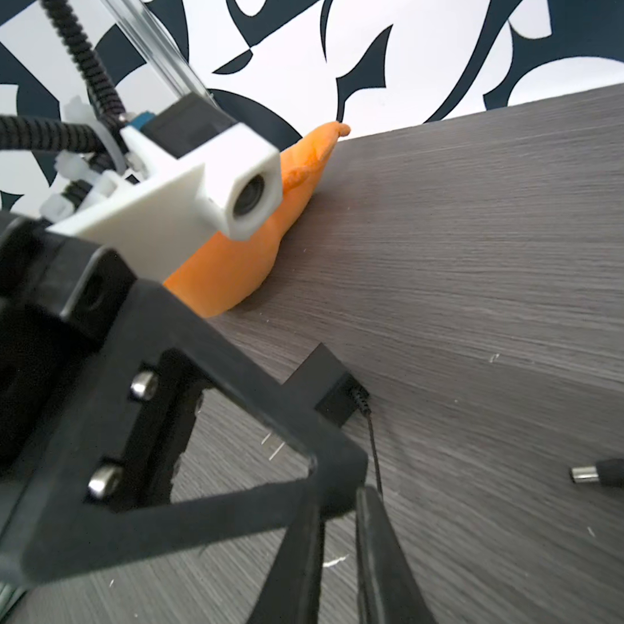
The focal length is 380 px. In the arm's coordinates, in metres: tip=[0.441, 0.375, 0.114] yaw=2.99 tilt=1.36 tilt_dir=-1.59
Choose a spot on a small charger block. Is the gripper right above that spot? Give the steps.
Small charger block: pixel (333, 390)
Spot straight below the gripper: (465, 594)
Error right in the picture ~ -0.041 m
Error up in the picture ~ 0.085 m
Picture right, in the arm's axes = (cos(yaw), sin(yaw)) = (cos(2.99), sin(2.99)) = (-0.989, 0.151)
Picture up, in the arm's axes = (-sin(yaw), cos(yaw)) = (-0.151, -0.989)
Move = error right * picture right + error up * picture up = -0.041 * (-0.989, 0.151) + 0.085 * (-0.151, -0.989) = (0.028, -0.090) m
Target = tip + move = (0.441, 0.375) + (0.028, -0.090) = (0.469, 0.285) m
Distance to move = sqrt(0.028**2 + (-0.090)**2) = 0.094 m
Lined up (within 0.02 m)? 0.094 >= 0.02, so no
